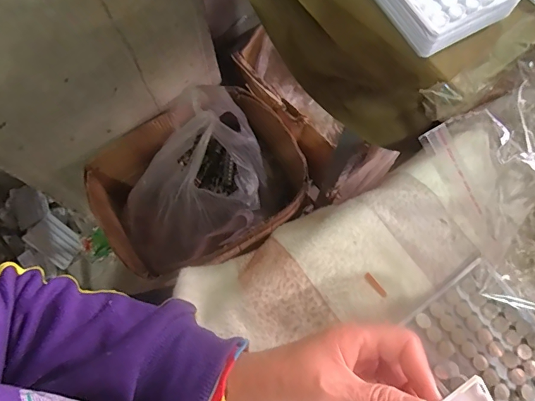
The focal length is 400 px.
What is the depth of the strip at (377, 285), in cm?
31.8
